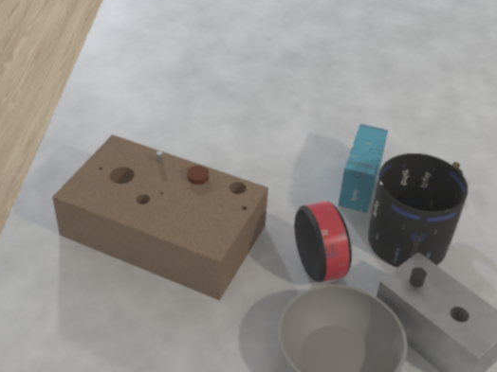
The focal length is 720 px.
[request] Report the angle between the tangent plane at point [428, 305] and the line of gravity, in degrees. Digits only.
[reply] 90
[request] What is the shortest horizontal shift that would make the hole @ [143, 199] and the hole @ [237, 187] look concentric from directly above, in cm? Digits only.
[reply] 10.8
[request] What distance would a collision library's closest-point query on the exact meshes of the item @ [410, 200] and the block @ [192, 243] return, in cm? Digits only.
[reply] 11.9
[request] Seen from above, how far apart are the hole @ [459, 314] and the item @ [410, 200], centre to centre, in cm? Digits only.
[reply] 14.6
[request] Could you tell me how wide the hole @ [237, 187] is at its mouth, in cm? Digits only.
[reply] 2.0
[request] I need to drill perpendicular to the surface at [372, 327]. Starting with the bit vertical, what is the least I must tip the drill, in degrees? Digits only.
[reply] 46
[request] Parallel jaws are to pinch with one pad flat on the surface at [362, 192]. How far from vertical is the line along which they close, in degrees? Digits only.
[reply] 90
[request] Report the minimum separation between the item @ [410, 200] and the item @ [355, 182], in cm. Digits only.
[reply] 1.2
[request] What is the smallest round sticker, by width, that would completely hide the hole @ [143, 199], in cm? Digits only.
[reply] 1.6
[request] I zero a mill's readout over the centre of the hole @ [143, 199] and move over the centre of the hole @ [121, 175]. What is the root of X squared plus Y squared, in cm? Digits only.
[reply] 4.8
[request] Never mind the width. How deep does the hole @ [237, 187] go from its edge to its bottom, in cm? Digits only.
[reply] 1.5
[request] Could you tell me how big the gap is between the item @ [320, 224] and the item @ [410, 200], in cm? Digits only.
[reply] 5.1
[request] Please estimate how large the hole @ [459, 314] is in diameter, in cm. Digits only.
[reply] 1.8
